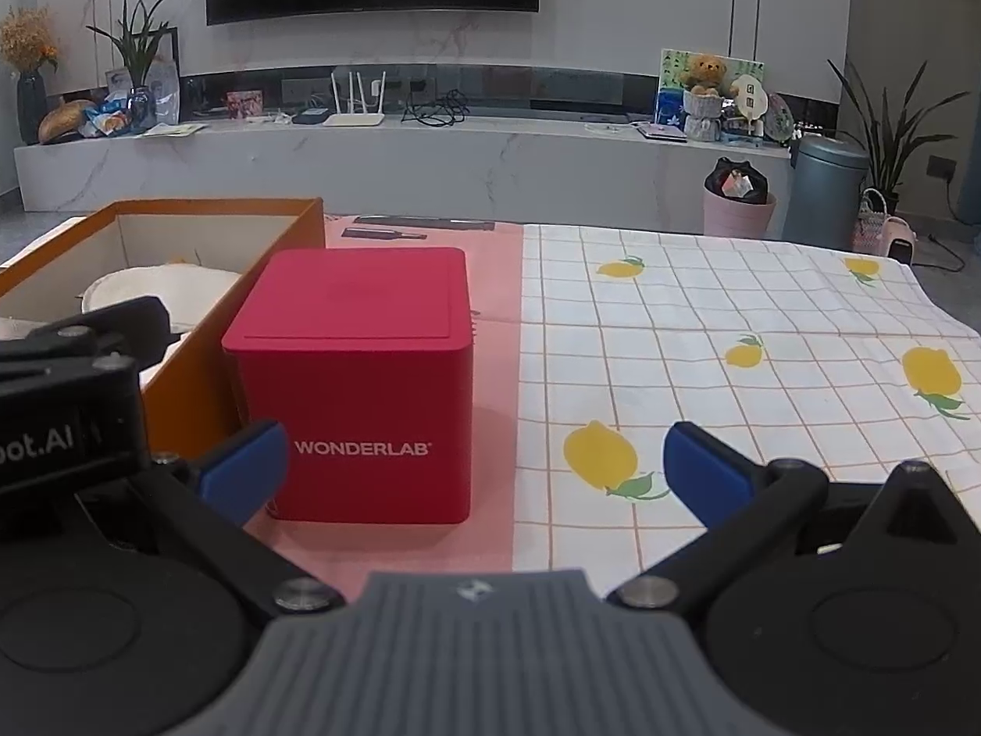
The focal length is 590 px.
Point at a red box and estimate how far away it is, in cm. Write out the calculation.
Location: (350, 346)
Edges: (242, 385), (471, 385)
Size in the image = 471 - 242 = 229 px
True size ≈ 10.8 cm
Depth = focal length × true size / size in the image = 590 × 10.8 / 229 = 27.8 cm
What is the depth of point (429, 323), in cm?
27.3
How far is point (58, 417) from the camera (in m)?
0.07
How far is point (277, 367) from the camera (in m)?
0.25
